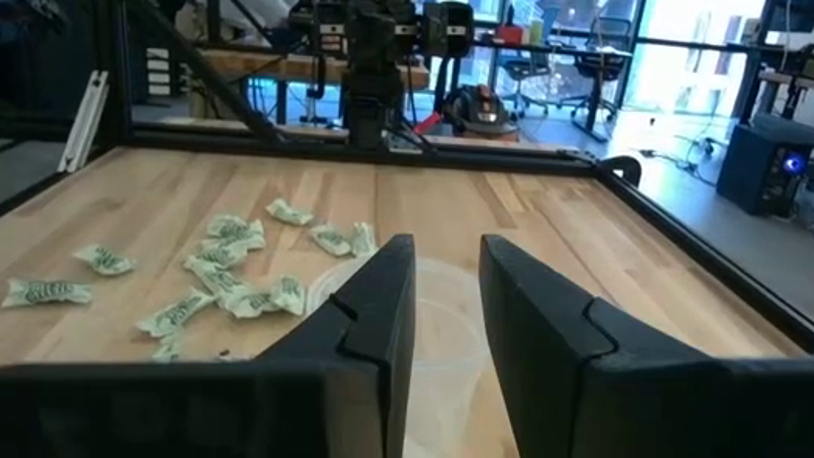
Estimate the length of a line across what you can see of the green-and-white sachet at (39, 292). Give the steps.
Real size ≈ 5.8 cm
Opposite edges: (8, 292), (90, 292)
Apparent size = 90 - 8 = 82 px
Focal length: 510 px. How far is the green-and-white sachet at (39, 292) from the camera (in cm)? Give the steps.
Depth = focal length × real size / apparent size = 510 × 5.8 / 82 = 36.1 cm
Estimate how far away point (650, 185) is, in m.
3.434
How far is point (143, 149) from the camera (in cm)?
71.9
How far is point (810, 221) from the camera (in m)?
3.044
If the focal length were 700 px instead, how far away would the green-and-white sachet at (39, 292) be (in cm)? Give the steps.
Depth = focal length × real size / apparent size = 700 × 5.8 / 82 = 49.5 cm
